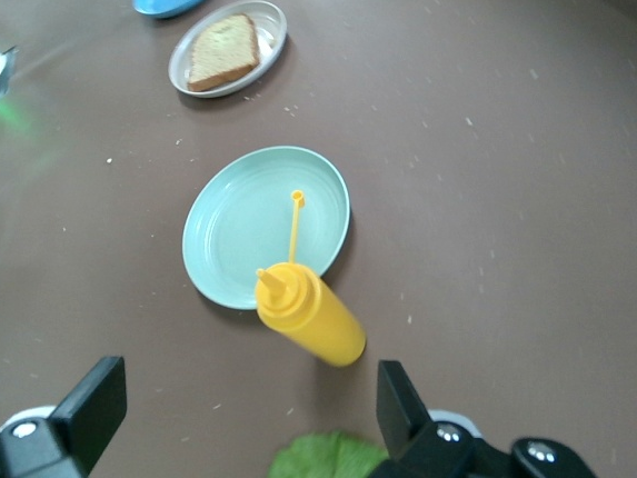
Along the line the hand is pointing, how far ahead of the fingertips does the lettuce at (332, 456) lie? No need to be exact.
17 centimeters along the approach axis.
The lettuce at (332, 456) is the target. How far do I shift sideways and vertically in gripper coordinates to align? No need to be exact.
The gripper should go 5 centimeters right and 16 centimeters down.
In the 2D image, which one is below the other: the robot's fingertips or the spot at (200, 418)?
In the 2D image, the spot at (200, 418) is below the robot's fingertips.
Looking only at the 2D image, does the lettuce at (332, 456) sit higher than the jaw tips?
No.
